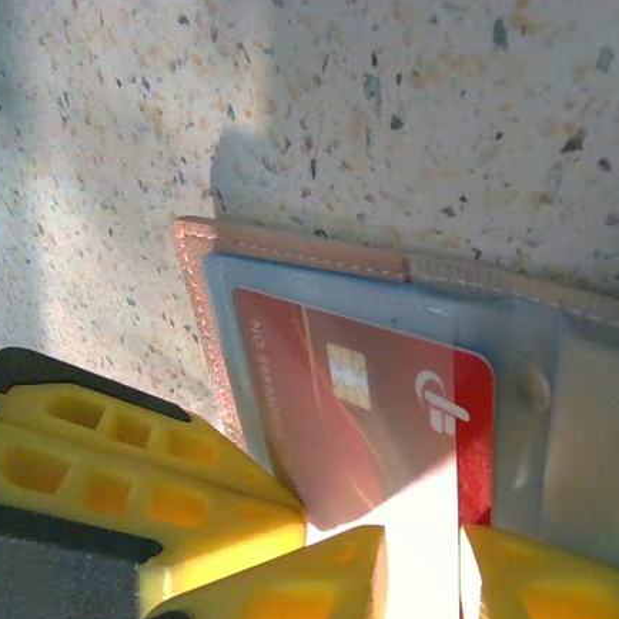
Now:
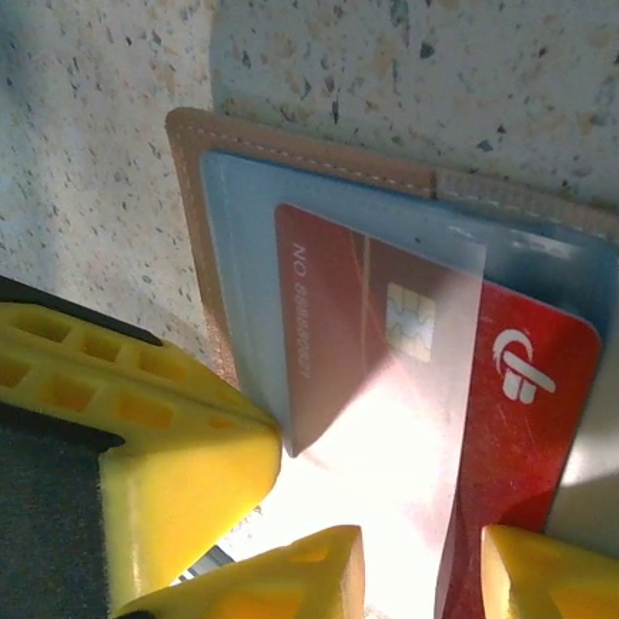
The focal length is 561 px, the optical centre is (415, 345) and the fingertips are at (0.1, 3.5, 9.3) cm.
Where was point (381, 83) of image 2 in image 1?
[355, 147]
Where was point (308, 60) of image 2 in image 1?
[289, 120]
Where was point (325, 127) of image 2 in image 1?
[304, 180]
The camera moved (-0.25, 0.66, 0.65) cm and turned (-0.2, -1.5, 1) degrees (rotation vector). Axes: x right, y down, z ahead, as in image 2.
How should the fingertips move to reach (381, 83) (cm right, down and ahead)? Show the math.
In image 1: (355, 147)
Lens distortion: small
Corrected for the turn = (355, 147) rotated by (0.2, 1.5, -1) degrees = (366, 146)
Disparity in y = 146 − 83 = 63 px
Pixels from centre = 146 − 345 = -199 px
Depth = (focal length × move down − pixels from centre × move ahead) / disparity = (561 × 0.66 − (-199) × 0.65) / 63 = (370.26 − (-129.35)) / 63 = 499.61 / 63 = 7.9 cm
Right of the camera = (x − centre x) × depth / focal length = (381 − 415) × 7.9 / 561 = -0.5 cm
Down from the camera = (y − centre y) × depth / focal length = (83 − 345) × 7.9 / 561 = -3.7 cm
Offset = (right, down, depth) − fingertips = (-0.5, -3.7, 7.9) − (0.1, 3.5, 9.3) = (-0.6, -7.2, -1.4) cm
Is that point where the fingertips would close? no
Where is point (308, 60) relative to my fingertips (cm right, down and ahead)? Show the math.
In image 1: (289, 120)
Lens distortion: small
Corrected for the turn = (289, 120) rotated by (0.2, 1.5, -1) degrees = (300, 121)
Disparity in y = 121 − 60 = 61 px
Pixels from centre = 121 − 345 = -224 px
Depth = (focal length × move down − pixels from centre × move ahead) / disparity = (561 × 0.66 − (-224) × 0.65) / 61 = (370.26 − (-145.6)) / 61 = 515.86 / 61 = 8.5 cm
Right of the camera = (x − centre x) × depth / focal length = (308 − 415) × 8.5 / 561 = -1.6 cm
Down from the camera = (y − centre y) × depth / focal length = (60 − 345) × 8.5 / 561 = -4.3 cm
Offset = (right, down, depth) − fingertips = (-1.6, -4.3, 8.5) − (0.1, 3.5, 9.3) = (-1.7, -7.8, -0.8) cm
Is that point where the fingertips would close? no
